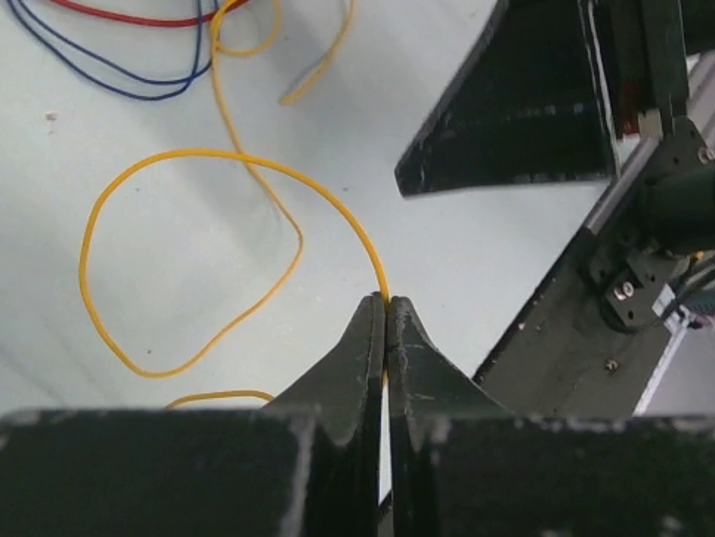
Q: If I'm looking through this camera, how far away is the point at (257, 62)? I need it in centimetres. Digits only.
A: 30
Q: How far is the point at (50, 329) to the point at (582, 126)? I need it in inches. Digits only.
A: 9
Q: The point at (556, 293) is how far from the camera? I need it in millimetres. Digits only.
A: 388
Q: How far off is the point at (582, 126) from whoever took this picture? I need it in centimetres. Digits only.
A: 18
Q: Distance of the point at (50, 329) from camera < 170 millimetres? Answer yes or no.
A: No.
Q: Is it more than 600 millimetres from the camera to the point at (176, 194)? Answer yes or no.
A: No.
